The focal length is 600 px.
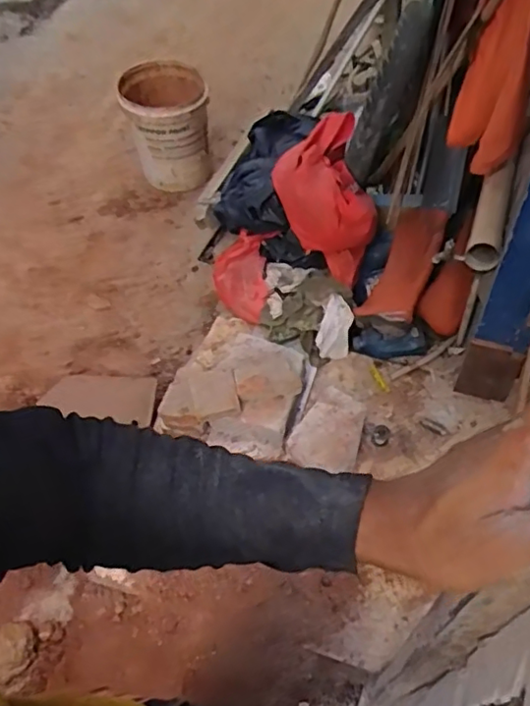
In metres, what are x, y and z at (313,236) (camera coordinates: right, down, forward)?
(0.138, -0.327, 1.706)

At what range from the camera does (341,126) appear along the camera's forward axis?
5.441ft

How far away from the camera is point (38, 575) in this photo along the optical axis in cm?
151.7

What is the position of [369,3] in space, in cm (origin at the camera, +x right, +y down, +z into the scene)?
(36.4, -120.5, 211.3)

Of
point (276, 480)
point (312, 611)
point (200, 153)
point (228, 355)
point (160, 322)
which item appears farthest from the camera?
point (200, 153)

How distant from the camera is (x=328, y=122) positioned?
1.65m

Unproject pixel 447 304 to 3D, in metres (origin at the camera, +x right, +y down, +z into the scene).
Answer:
(0.510, -0.133, 1.644)

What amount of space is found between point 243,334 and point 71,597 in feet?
2.64

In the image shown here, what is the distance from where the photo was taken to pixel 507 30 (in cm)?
137.4

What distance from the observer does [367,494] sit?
1.043 feet

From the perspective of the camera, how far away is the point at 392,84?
1550 mm

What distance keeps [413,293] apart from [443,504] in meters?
1.42

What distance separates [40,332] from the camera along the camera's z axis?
6.614ft

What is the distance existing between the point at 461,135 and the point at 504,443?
5.111 feet

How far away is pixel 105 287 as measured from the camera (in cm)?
209.3

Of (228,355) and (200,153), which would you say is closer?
(228,355)

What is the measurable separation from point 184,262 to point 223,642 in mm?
1279

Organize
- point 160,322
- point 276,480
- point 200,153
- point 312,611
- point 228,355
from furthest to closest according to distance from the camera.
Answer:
point 200,153 > point 160,322 > point 228,355 > point 312,611 > point 276,480

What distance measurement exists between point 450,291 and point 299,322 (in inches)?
16.68

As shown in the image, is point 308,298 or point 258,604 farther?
point 308,298

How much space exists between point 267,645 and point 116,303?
3.968 ft

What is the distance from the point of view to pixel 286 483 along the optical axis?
0.33 meters

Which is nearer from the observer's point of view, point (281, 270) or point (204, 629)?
point (204, 629)
